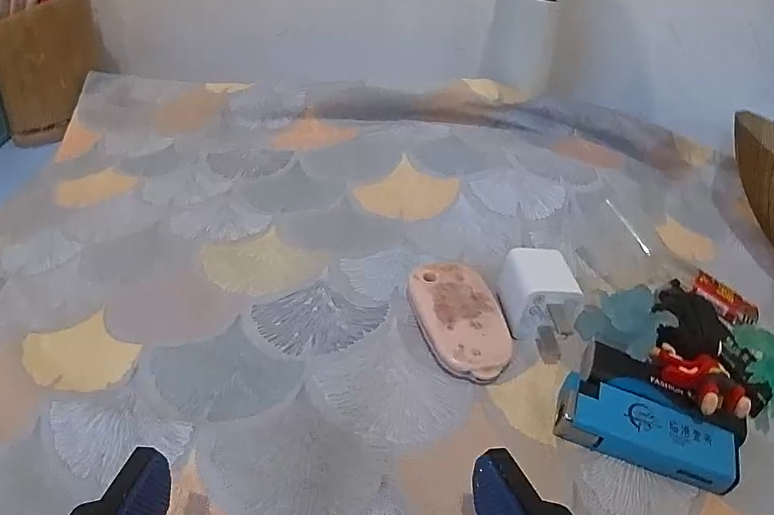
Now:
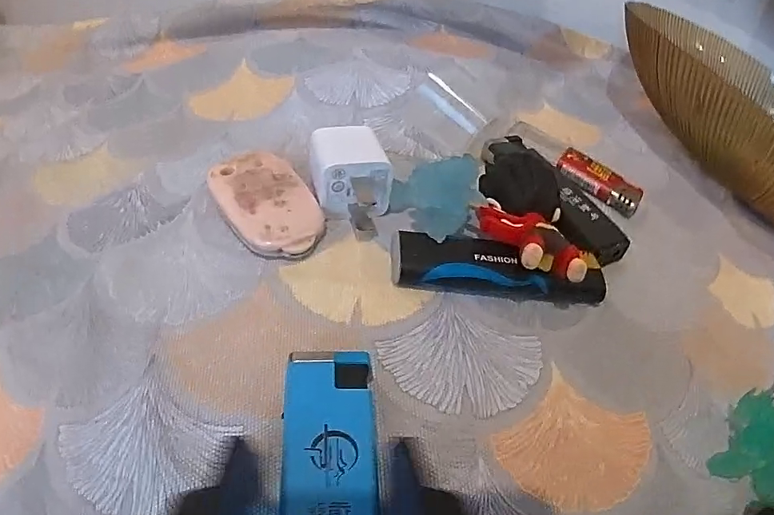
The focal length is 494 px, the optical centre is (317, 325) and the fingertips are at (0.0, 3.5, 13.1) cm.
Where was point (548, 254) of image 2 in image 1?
[719, 397]
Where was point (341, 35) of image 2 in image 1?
[490, 136]
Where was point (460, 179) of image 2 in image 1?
[638, 315]
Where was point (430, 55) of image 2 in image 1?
[573, 164]
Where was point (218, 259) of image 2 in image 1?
[428, 376]
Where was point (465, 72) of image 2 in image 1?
[608, 185]
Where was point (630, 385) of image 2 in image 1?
[759, 493]
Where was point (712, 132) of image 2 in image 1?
out of view
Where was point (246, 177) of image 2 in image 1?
[447, 289]
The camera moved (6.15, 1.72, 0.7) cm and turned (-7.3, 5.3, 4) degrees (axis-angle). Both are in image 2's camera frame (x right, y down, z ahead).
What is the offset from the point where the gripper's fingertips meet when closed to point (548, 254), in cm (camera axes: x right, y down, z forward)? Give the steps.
Same point in image 1: (719, 397)
Lens distortion: too large to triangulate
Depth by eye ≈ 15.2 cm
Right of the camera ≈ 7.8 cm
Down from the camera ≈ -2.4 cm
From the fingertips = (right, down, depth) - fingertips = (7.8, -2.4, 15.2) - (0.0, 3.5, 13.1) = (7.8, -5.9, 2.1) cm
If I closed now, would that point be between the fingertips? no
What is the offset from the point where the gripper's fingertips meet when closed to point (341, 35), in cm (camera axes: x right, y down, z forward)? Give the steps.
Same point in image 1: (490, 136)
Lens distortion: too large to triangulate
Depth by eye ≈ 27.3 cm
Right of the camera ≈ 1.5 cm
Down from the camera ≈ -18.4 cm
From the fingertips = (right, down, depth) - fingertips = (1.5, -18.4, 27.3) - (0.0, 3.5, 13.1) = (1.5, -21.9, 14.2) cm
If I closed now, would that point be between the fingertips? no
